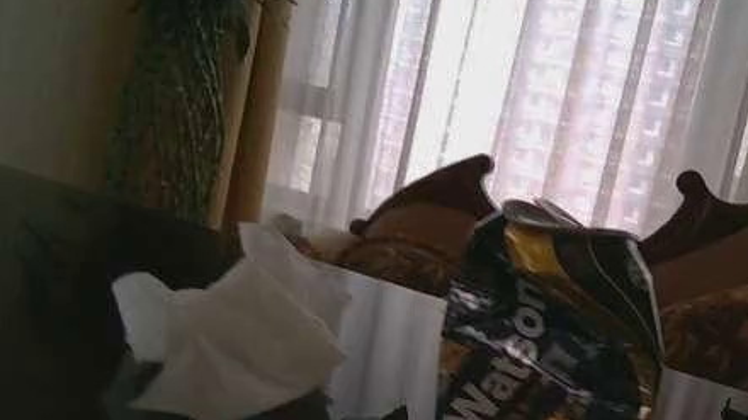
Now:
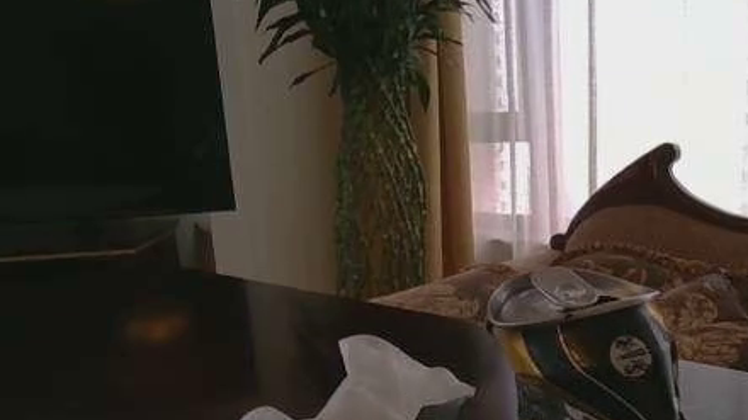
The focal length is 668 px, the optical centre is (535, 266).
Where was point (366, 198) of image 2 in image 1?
[150, 136]
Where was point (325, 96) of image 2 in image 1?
[123, 11]
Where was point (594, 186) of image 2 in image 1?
[401, 182]
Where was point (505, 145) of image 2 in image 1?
[316, 121]
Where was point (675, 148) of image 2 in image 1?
[490, 162]
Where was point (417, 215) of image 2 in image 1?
[207, 168]
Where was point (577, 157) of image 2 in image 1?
[389, 150]
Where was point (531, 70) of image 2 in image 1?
[359, 52]
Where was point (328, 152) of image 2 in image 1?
[108, 76]
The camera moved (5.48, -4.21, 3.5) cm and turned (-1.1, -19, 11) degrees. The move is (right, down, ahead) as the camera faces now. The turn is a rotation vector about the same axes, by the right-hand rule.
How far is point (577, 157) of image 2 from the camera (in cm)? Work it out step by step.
In image 1: (389, 150)
Lens distortion: small
Without the rotation = (389, 150) rotated by (1.1, 19, -11) degrees = (591, 148)
Disparity in x = 591 - 577 = 14 px
Pixels from centre = 591 - 535 = 56 px
Depth = (focal length * move right - pixels from centre * move ahead) / disparity = (668 * 5.48 - 56 * 3.5) / 14 = (3660.64 - 196) / 14 = 3464.64 / 14 = 247.5 cm
